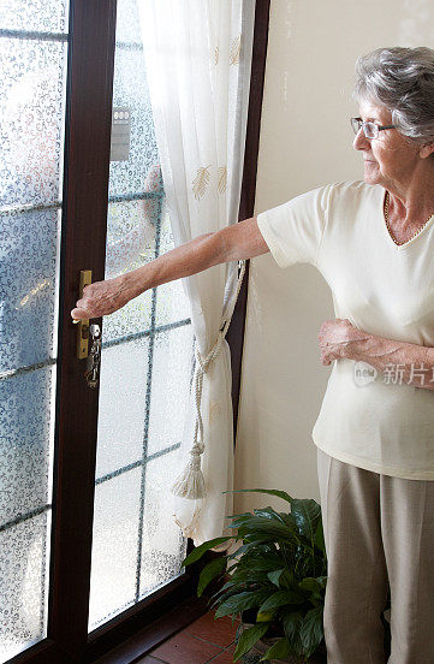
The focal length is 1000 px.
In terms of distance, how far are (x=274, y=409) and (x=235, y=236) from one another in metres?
0.93

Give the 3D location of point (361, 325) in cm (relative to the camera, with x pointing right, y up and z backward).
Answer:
(33, 1, -227)

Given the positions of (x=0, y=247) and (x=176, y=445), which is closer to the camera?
(x=0, y=247)

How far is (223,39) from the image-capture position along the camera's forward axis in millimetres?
2848

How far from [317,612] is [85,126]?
4.49 feet

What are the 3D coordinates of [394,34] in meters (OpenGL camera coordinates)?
(0.49, 0.83, -2.82)

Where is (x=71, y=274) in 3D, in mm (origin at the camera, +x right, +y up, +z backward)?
(-363, 142, -2513)

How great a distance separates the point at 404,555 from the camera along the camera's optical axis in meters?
2.28

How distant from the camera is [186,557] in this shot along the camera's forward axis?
3015 millimetres

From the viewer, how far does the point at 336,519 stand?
7.74ft

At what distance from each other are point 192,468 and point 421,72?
1405 millimetres

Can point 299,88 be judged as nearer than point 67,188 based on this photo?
No

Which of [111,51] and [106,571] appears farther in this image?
[106,571]

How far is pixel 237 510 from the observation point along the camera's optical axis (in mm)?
3361

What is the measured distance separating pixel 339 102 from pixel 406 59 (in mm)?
870

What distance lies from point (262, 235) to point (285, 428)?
3.16 feet

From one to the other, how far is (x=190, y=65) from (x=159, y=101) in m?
0.16

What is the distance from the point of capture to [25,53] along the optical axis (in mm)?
2284

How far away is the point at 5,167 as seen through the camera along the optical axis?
7.50 ft

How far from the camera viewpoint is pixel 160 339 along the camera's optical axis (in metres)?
3.00

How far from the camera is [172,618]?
126 inches
